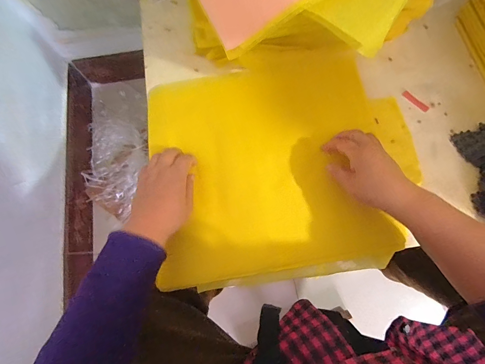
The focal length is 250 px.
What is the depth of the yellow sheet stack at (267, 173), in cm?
39.0
